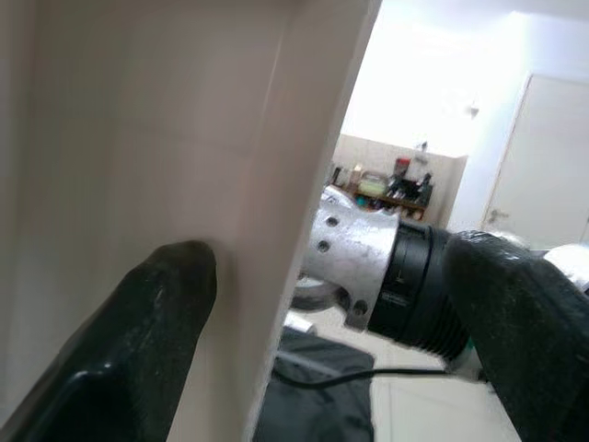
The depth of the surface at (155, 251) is 8.0 cm.
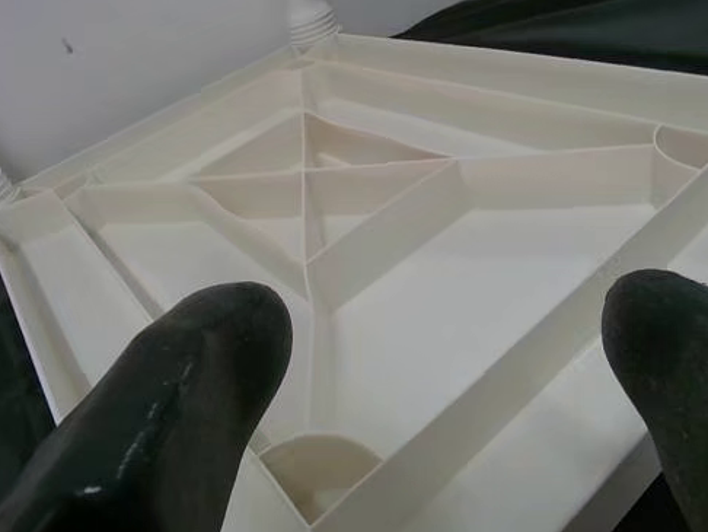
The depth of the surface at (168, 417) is 6.4 cm.
